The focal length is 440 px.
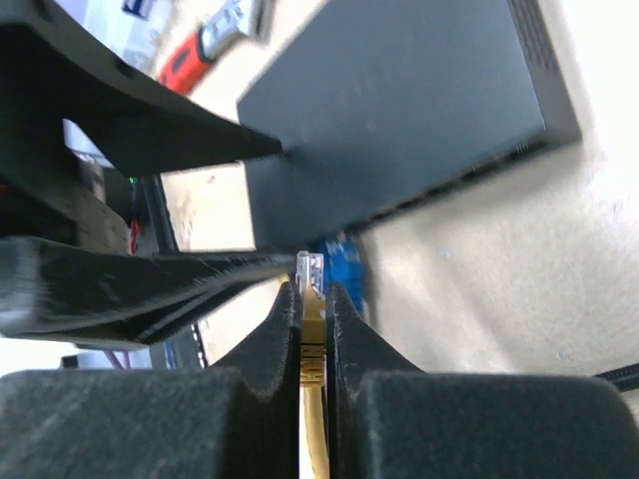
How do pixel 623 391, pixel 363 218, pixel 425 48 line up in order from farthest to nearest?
pixel 363 218, pixel 425 48, pixel 623 391

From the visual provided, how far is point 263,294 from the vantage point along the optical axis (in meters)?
0.279

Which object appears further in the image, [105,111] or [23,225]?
[105,111]

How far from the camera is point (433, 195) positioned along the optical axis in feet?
0.566

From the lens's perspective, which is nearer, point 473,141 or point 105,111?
point 473,141

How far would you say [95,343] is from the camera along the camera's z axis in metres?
0.137

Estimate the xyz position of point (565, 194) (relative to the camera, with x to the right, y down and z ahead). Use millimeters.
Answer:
(76, -14, 133)

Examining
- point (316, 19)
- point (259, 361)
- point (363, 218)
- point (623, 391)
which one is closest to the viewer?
point (259, 361)

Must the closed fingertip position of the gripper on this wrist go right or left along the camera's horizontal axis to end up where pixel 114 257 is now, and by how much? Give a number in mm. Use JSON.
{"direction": "left", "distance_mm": 58}

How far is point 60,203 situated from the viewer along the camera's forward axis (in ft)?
0.461

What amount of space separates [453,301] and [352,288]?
45 millimetres

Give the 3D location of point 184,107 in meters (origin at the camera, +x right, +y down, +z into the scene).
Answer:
(-0.053, -0.051, 0.169)

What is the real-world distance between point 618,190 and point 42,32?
16.9 cm

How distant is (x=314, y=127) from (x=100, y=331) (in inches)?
4.67

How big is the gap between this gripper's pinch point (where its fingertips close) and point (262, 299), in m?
0.136

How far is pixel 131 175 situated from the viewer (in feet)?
0.653

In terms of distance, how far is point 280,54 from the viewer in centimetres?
21.6

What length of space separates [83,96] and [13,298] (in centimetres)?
7.9

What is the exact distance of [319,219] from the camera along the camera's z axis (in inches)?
7.50

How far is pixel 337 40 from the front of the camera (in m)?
0.182

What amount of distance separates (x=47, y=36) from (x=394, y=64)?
0.110m

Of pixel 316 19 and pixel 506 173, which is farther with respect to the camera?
pixel 316 19

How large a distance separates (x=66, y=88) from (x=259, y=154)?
8.5cm

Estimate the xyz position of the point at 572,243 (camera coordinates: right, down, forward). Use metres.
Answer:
(0.077, 0.001, 0.132)

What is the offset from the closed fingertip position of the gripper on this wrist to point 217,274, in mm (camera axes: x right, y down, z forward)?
(-34, -16, 6)

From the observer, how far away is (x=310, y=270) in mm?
136

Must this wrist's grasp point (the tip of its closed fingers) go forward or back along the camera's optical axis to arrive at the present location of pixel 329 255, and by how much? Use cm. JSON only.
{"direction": "forward", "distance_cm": 5.0}
